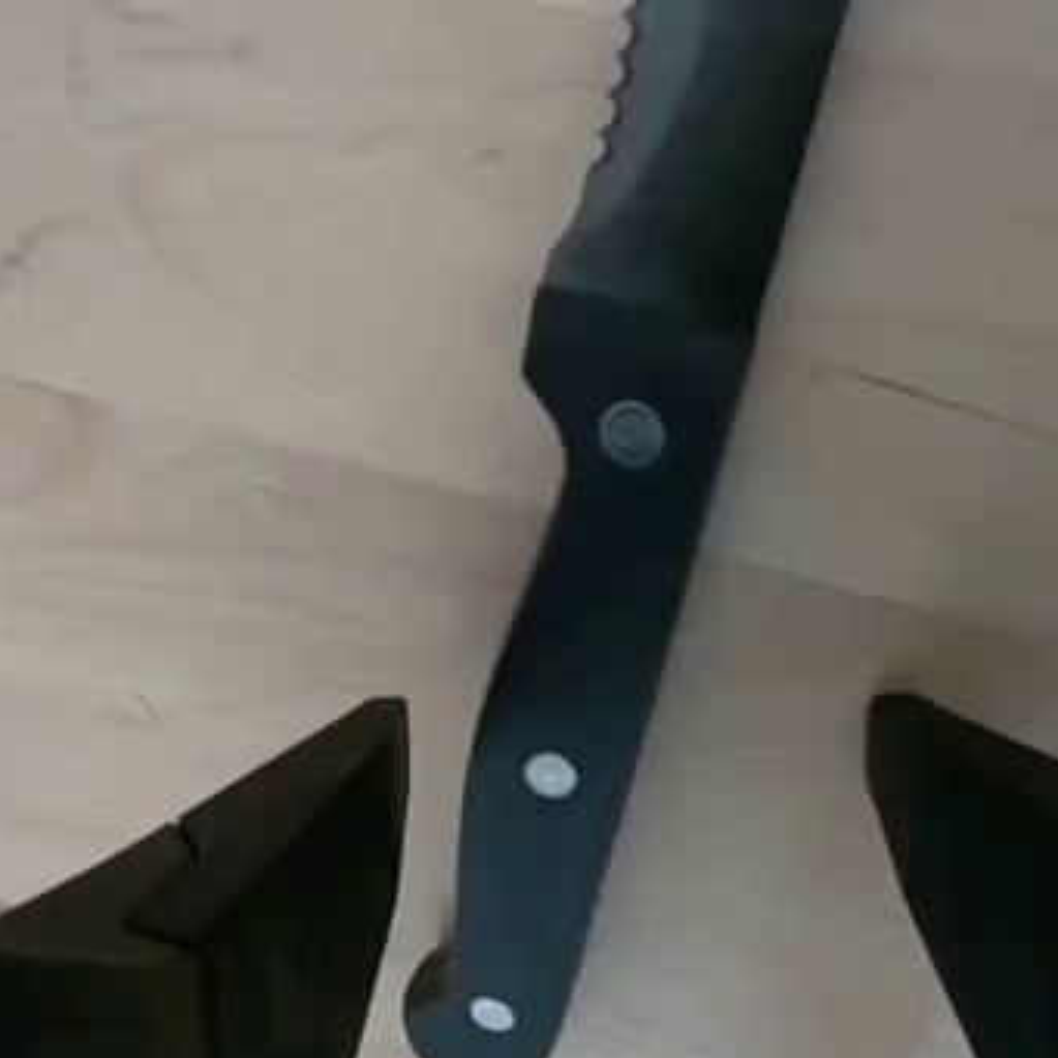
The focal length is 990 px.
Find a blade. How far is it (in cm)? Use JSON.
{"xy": [671, 243], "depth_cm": 7.6}
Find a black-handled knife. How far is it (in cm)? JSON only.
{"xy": [650, 299], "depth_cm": 7.7}
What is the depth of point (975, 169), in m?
0.07
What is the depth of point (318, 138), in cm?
7.9
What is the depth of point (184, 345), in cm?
9.0
